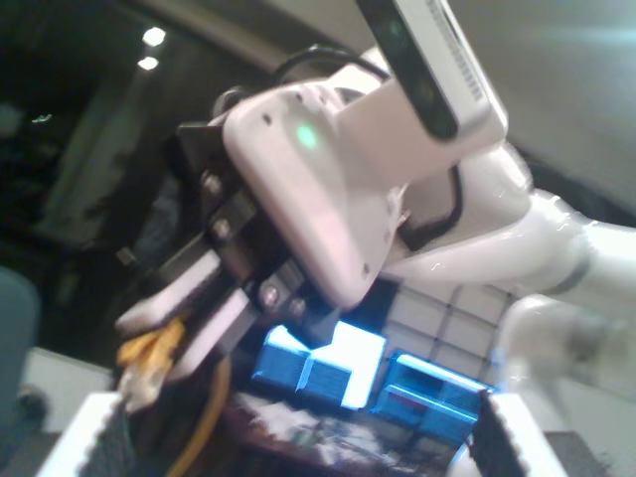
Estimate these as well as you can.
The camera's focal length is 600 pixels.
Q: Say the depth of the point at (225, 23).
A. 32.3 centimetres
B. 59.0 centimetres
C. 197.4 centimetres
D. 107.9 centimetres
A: C
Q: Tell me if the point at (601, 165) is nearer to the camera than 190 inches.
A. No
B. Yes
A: B
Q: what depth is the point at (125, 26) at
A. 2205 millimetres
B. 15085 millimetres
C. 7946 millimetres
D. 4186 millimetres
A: A
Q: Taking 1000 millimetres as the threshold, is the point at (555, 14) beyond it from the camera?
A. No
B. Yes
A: B
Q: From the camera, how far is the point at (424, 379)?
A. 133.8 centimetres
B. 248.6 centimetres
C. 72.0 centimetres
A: B
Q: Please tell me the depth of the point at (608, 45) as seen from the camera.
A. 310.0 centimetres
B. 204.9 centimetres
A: B
